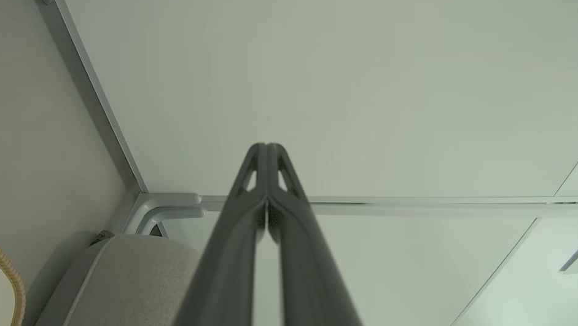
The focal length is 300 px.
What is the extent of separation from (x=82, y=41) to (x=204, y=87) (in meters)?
0.264

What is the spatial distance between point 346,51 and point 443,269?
81.0 cm

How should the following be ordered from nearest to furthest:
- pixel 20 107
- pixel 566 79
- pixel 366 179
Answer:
pixel 20 107, pixel 566 79, pixel 366 179

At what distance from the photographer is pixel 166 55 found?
56.7 cm

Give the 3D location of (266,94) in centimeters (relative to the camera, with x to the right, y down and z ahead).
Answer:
(-4.8, -14.6, 62.8)

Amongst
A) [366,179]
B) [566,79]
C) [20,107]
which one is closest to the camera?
[20,107]

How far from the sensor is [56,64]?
22.46 inches

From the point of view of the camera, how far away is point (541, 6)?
0.501 meters

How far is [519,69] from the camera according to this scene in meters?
0.577

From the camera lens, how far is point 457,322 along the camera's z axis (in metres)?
1.278

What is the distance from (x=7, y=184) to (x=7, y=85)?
0.580 feet

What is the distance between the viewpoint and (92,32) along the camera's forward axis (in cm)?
53.3

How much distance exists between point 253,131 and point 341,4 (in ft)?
1.067

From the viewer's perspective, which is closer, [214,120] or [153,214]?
[214,120]

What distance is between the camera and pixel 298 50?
56.3 centimetres

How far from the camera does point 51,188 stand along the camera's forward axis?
0.578 m

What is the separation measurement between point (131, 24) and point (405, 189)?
737mm

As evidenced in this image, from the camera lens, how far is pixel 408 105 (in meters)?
0.635

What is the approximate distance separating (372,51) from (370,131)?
18.7cm

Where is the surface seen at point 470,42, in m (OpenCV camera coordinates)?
(0.324, -0.215, 0.545)

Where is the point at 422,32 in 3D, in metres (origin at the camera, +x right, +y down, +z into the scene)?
(0.236, -0.231, 0.533)

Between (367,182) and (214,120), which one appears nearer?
(214,120)

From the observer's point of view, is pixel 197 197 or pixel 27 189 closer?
pixel 27 189
